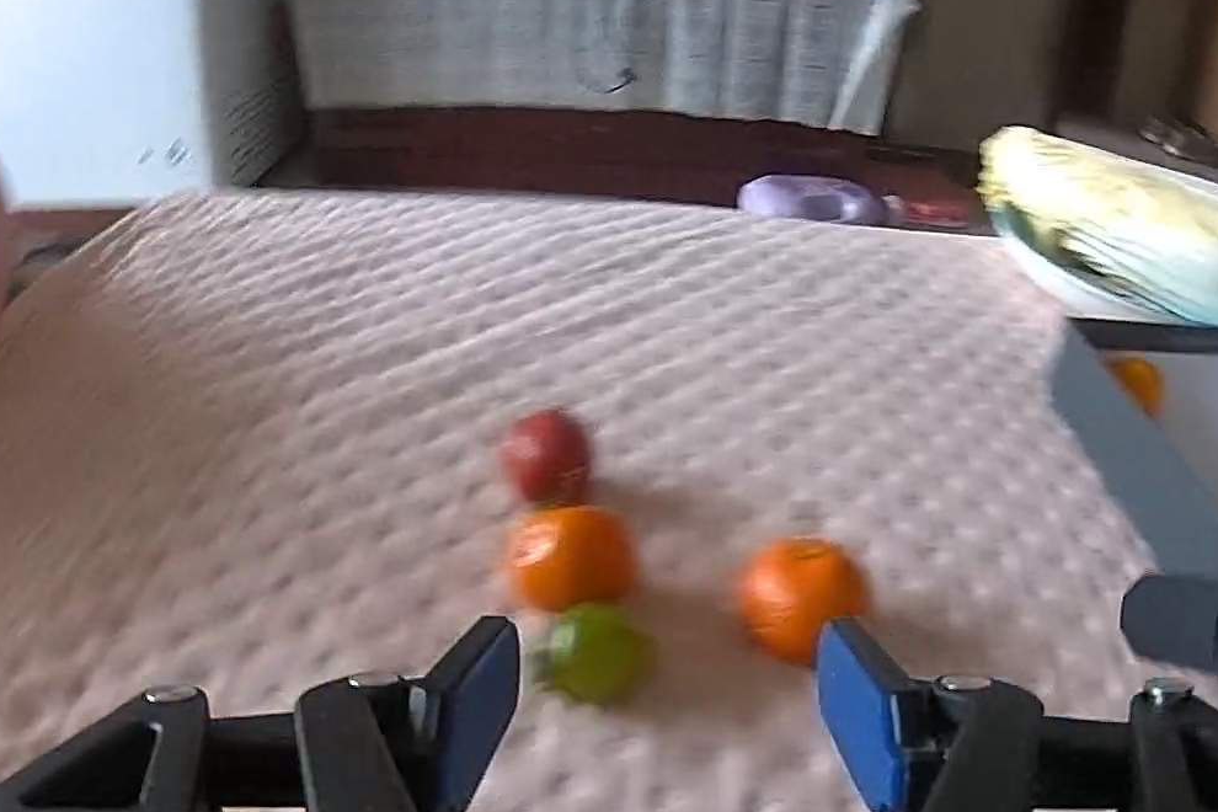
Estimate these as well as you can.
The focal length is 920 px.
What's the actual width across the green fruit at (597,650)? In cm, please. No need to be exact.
3 cm
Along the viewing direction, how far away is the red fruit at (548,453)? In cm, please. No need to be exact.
31 cm
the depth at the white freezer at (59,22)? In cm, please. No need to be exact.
139 cm
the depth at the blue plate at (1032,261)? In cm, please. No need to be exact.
49 cm
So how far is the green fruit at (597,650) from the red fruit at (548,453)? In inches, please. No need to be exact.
3 in
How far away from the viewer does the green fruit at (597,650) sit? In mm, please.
246 mm
